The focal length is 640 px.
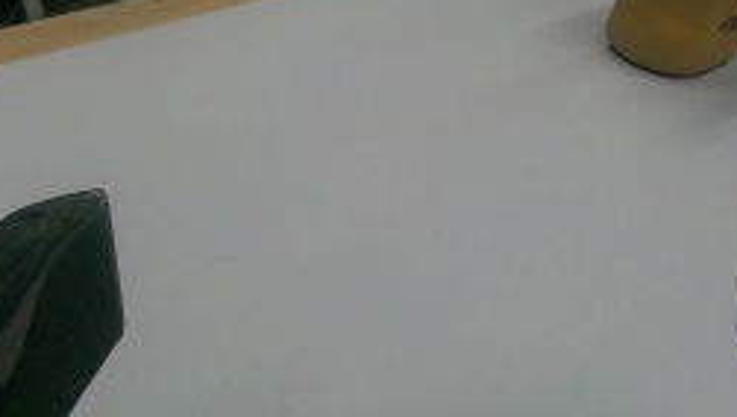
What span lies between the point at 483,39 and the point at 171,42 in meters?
0.192

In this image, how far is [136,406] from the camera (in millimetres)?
196

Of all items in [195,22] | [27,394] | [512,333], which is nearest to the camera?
[27,394]

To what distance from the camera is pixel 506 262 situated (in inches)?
9.77

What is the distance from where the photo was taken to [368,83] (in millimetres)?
350

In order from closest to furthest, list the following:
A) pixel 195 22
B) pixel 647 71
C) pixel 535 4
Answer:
pixel 647 71, pixel 195 22, pixel 535 4

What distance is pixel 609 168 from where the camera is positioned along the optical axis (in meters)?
0.296

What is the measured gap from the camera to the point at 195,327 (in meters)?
0.220

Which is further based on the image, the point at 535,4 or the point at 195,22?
the point at 535,4

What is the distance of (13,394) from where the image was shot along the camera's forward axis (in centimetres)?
6.4

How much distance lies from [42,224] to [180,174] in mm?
213

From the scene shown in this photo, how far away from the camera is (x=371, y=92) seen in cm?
34.3

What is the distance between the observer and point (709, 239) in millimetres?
261

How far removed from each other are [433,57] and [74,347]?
327 millimetres

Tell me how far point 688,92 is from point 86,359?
1.168ft

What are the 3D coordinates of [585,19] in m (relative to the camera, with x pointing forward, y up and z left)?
(0.424, 0.128, -0.146)

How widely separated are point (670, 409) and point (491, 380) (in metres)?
0.056

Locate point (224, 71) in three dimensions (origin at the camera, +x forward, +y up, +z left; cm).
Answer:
(35.5, 7.7, 8.1)

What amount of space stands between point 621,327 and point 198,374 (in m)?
0.145

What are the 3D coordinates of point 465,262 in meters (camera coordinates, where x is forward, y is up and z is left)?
(0.247, -0.021, -0.037)

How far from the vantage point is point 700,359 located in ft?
0.708

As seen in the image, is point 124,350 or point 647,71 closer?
point 124,350

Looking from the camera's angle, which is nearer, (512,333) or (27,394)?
(27,394)
